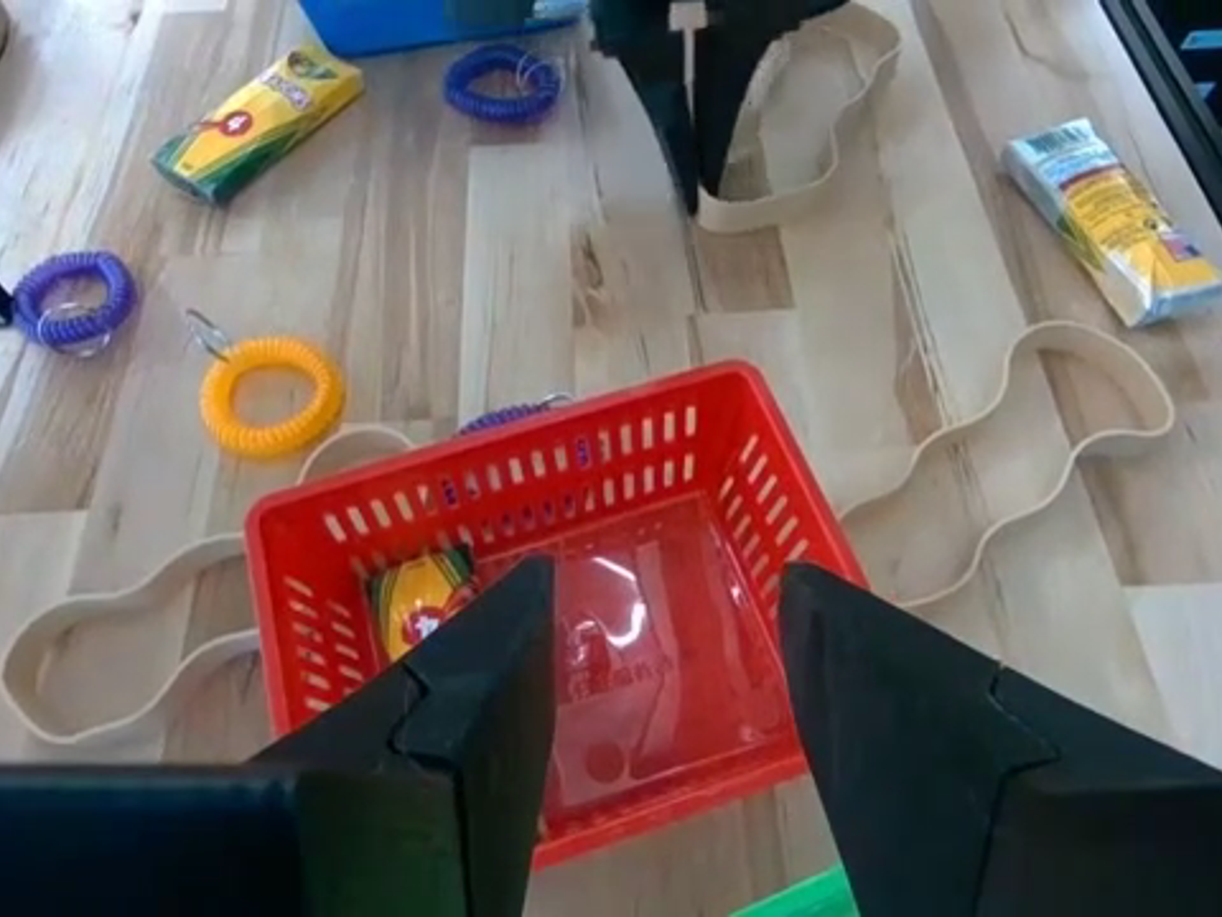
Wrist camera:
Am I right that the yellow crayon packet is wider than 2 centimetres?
yes
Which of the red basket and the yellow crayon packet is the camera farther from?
yellow crayon packet
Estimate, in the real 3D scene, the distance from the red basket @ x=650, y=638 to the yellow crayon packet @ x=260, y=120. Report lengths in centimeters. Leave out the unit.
28
